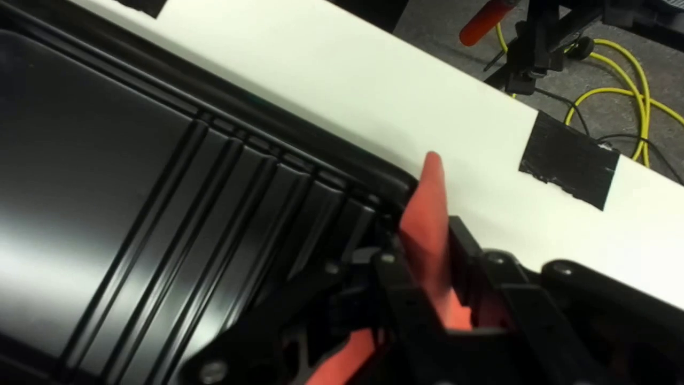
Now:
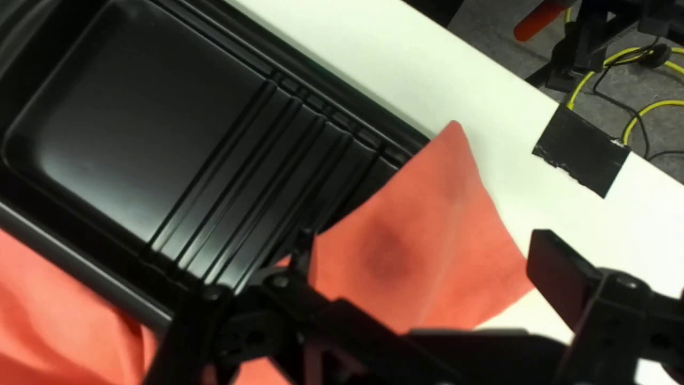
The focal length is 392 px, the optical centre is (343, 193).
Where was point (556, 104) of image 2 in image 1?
[535, 111]
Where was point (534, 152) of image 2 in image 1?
[521, 168]
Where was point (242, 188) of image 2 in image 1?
[179, 262]
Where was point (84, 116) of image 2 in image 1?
out of view
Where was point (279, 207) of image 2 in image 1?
[231, 278]
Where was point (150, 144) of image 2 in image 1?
[46, 222]
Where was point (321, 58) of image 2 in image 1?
[261, 88]
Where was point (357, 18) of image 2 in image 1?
[297, 36]
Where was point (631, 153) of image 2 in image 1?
[621, 156]
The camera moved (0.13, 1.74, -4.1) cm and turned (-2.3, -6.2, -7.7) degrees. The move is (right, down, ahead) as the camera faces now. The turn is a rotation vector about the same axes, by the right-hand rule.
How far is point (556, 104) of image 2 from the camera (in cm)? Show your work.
In image 1: (535, 111)
Lens distortion: small
Without the rotation = (535, 111) rotated by (2.3, 6.2, 7.7) degrees = (604, 120)
Parallax in x = 604 − 556 = 48 px
Pixels from centre = 604 − 343 = 261 px
Depth = (focal length × move right − pixels from centre × move ahead) / parallax = (392 × 0.13 − 261 × (-4.1)) / 48 = (50.96 − (-1070.1)) / 48 = 1121.06 / 48 = 23.4 cm
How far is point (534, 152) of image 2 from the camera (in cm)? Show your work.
In image 1: (521, 168)
Lens distortion: small
Without the rotation = (521, 168) rotated by (2.3, 6.2, 7.7) degrees = (578, 179)
Parallax in x = 578 − 534 = 44 px
Pixels from centre = 578 − 343 = 235 px
Depth = (focal length × move right − pixels from centre × move ahead) / parallax = (392 × 0.13 − 235 × (-4.1)) / 44 = (50.96 − (-963.5)) / 44 = 1014.46 / 44 = 23.1 cm
